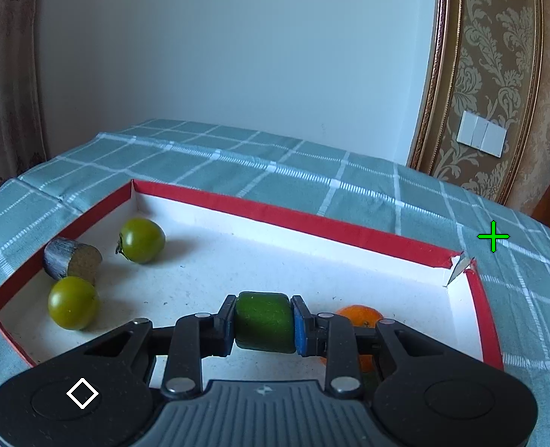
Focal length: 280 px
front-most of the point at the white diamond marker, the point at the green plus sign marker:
The point at the white diamond marker
